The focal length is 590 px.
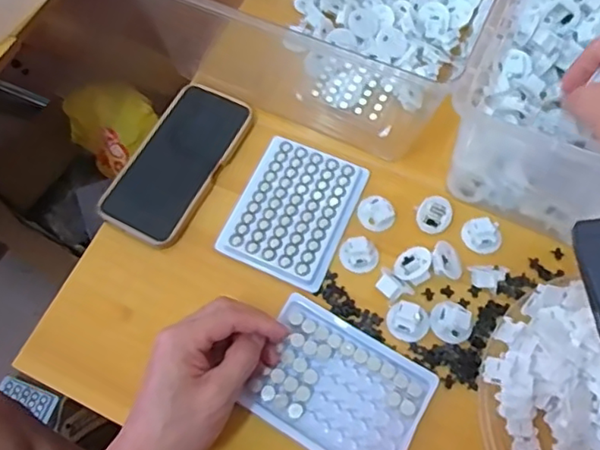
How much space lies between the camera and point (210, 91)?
1.808ft

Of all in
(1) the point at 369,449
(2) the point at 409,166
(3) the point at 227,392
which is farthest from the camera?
(2) the point at 409,166

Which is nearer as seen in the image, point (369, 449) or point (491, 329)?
point (369, 449)

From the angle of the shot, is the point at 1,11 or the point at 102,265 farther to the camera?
the point at 1,11

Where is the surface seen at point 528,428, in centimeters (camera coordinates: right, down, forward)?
(16.2, 14.5, 45.2)

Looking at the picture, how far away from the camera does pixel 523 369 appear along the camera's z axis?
46.2cm

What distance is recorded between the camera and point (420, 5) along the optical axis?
0.599 m

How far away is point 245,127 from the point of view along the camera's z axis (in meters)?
0.551

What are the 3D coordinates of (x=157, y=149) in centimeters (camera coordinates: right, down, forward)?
(-13.5, -7.2, 53.9)

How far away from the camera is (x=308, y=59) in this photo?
22.30 inches

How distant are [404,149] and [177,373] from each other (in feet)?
0.966

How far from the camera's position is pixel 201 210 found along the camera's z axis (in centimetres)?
51.6

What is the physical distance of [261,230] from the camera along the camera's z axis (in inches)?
19.83

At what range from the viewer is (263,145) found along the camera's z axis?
1.803 ft

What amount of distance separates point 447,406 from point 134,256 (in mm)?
273

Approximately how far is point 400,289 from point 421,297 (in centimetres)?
1.9

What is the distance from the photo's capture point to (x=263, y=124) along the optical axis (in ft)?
1.820

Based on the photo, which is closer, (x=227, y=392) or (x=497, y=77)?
(x=227, y=392)

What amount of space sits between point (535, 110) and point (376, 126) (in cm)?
13.5

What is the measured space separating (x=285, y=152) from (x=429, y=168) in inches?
5.33

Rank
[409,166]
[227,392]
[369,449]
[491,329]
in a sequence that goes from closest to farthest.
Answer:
[227,392] < [369,449] < [491,329] < [409,166]

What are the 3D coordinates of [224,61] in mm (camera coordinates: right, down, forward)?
(-75, -162, 565)

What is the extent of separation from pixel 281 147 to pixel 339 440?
250 mm
